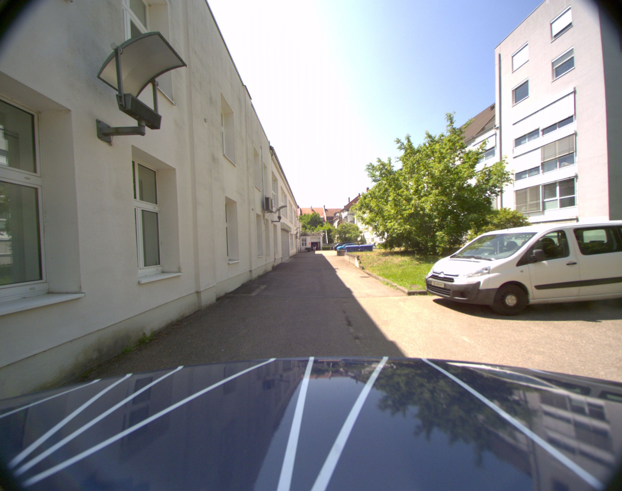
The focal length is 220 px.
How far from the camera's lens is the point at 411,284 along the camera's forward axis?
678 centimetres

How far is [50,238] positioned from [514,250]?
25.0ft

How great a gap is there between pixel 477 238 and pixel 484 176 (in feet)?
31.7

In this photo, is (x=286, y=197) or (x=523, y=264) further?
(x=286, y=197)

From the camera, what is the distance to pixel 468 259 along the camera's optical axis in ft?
16.8

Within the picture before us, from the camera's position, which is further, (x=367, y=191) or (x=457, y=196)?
(x=367, y=191)

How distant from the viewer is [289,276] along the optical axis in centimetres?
1232

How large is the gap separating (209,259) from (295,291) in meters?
3.31

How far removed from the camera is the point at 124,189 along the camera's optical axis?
344 centimetres

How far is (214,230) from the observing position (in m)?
6.49

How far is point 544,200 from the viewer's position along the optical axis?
18.0m

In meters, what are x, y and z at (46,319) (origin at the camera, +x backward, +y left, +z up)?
(-2.38, 2.89, -0.78)

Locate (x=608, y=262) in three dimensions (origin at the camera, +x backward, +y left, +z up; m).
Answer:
(-4.49, -6.09, -0.31)

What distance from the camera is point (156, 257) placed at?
15.2 feet

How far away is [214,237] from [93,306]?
12.3 ft

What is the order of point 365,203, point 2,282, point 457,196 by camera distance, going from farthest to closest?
1. point 365,203
2. point 457,196
3. point 2,282

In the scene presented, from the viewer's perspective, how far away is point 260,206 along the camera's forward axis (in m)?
12.4

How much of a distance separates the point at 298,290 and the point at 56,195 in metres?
6.49

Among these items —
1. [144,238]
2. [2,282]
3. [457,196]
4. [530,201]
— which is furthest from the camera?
[530,201]

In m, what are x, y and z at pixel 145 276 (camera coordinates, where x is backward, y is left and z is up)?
(-4.31, 3.29, -0.56)

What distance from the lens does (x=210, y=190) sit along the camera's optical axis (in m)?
6.30

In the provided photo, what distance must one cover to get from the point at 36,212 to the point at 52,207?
0.78 ft
